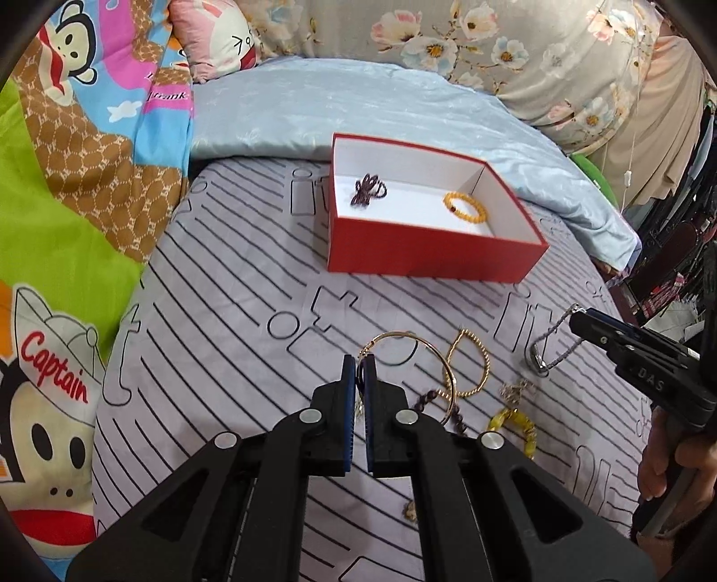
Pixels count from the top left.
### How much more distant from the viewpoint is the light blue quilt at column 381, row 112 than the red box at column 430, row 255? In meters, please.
The front-to-back separation from the red box at column 430, row 255 back to the light blue quilt at column 381, row 112 is 0.233 meters.

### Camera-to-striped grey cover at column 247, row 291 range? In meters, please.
Along the camera's viewing axis, the striped grey cover at column 247, row 291 is 0.225 meters out.

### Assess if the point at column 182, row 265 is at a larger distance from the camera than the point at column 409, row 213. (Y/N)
N.

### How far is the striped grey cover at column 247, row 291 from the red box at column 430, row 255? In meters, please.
The striped grey cover at column 247, row 291 and the red box at column 430, row 255 are 0.166 meters apart.

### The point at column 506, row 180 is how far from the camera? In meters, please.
The point at column 506, row 180 appears at a camera distance of 0.407 meters.

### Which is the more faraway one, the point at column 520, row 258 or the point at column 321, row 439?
Between the point at column 520, row 258 and the point at column 321, row 439, the greater distance from the camera belongs to the point at column 520, row 258.

